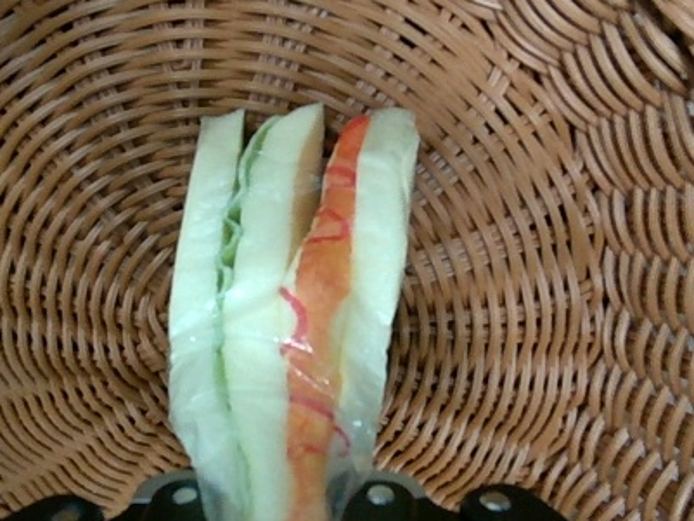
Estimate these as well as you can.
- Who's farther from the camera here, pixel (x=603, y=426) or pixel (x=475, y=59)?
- Pixel (x=603, y=426), by depth.
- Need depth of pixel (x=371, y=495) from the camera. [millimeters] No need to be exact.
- About 120mm.
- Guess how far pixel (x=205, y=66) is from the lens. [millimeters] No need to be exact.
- It's about 176mm away.
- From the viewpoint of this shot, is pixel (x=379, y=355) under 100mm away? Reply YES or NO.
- NO
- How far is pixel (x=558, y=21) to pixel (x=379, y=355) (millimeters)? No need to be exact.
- Roughly 85mm in a straight line.
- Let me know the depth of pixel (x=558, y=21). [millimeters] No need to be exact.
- It's roughly 150mm from the lens.
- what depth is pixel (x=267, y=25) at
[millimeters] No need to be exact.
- It's 169mm away.
